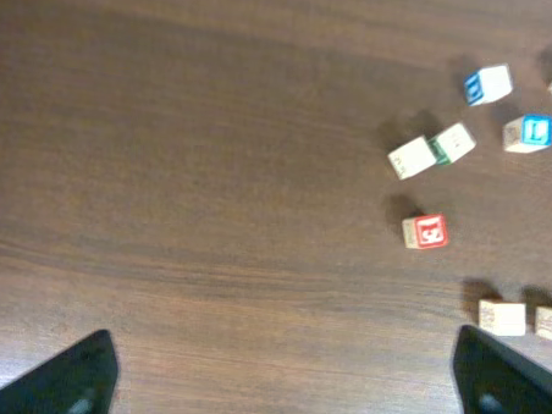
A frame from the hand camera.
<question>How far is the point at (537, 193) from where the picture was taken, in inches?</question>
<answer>Approximately 16.9 inches.</answer>
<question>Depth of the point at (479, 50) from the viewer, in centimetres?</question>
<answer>Depth: 43.7 centimetres.</answer>
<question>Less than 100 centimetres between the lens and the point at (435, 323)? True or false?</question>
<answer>true</answer>
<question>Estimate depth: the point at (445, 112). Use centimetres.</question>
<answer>Its depth is about 43.0 centimetres.</answer>
